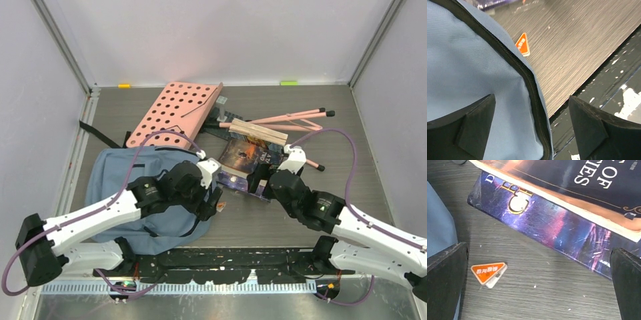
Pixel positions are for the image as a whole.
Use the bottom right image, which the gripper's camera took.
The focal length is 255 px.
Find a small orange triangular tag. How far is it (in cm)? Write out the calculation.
Pixel: (489, 272)
Edges: (488, 264), (491, 287)
Apparent span = √((491 − 488)² + (287 − 264)²) = 23 px
Physical span ≈ 3.1 cm
Depth = focal length × physical span / apparent span = 255 × 3.1 / 23 = 34.4 cm
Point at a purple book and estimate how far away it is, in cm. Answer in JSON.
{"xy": [550, 225], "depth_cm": 27.8}
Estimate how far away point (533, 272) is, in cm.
31.5
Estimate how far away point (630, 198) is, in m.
0.22
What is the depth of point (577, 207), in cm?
23.5
